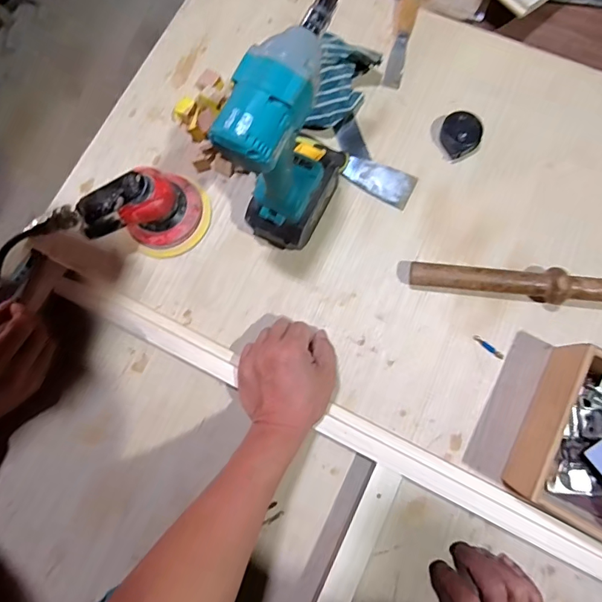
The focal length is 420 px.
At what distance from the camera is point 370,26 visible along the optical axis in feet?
1.93

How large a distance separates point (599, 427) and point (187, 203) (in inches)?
21.66

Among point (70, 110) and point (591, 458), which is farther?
point (70, 110)

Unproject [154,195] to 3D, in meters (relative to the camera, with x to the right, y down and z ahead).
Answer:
(-0.167, -0.125, 0.498)

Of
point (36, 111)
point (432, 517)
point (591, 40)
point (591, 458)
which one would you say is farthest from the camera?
point (36, 111)

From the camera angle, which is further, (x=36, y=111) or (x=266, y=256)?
(x=36, y=111)

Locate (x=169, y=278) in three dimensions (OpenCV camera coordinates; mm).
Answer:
(-167, -34, 569)

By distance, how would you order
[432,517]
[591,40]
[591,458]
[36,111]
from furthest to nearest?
[36,111] → [591,40] → [432,517] → [591,458]

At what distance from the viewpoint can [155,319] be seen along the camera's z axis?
0.54 metres

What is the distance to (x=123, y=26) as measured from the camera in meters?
1.63

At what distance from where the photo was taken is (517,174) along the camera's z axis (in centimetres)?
53.6

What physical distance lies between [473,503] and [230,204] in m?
0.47

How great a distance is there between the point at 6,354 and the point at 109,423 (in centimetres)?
13.8

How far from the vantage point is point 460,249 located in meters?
0.53

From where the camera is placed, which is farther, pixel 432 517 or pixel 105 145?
pixel 105 145

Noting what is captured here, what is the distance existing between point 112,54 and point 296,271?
152.5 cm

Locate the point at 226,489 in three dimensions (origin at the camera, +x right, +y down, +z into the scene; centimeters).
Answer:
(-6.1, 15.7, 39.2)

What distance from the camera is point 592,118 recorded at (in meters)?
0.53

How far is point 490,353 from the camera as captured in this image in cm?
51.1

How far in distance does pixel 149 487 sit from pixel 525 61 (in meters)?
0.75

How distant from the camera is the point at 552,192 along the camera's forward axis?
1.716ft

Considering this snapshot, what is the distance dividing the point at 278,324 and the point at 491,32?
53.0cm

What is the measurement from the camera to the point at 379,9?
0.59m
